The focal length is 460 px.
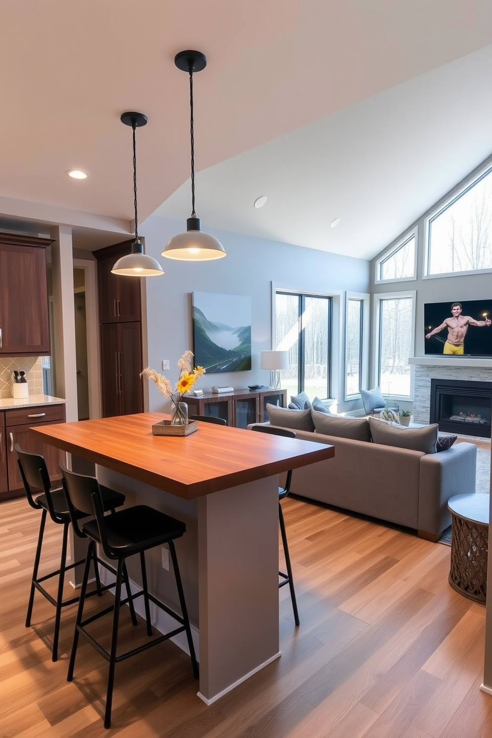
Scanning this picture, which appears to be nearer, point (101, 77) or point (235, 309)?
point (101, 77)

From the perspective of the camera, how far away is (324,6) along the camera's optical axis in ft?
6.44

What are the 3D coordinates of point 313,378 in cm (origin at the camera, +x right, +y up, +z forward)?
(112, -15, 764)

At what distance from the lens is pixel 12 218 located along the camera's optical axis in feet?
13.9

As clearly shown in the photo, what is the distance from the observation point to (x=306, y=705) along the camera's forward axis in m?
1.85

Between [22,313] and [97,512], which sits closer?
[97,512]

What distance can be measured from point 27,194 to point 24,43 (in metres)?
2.01

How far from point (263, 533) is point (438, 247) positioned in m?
6.95

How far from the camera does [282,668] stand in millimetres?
2049

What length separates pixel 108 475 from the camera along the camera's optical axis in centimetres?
278

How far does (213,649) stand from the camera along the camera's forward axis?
1.83 m

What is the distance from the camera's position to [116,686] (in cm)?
197

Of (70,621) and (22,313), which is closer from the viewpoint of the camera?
(70,621)

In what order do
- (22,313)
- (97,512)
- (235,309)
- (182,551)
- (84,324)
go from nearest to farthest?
(97,512), (182,551), (22,313), (235,309), (84,324)

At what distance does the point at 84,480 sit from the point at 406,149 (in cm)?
588

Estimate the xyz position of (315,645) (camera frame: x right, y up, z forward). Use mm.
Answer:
(338, -1340, 2215)

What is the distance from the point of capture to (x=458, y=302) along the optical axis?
7.29 meters

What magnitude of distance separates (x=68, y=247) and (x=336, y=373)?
15.9ft

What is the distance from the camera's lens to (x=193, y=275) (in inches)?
219

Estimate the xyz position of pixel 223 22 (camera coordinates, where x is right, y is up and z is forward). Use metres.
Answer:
(-0.10, 1.57, 2.07)

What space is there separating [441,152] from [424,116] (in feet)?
3.37

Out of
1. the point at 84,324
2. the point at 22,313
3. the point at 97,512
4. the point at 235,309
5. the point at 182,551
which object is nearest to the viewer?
the point at 97,512

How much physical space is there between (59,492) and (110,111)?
2.30m
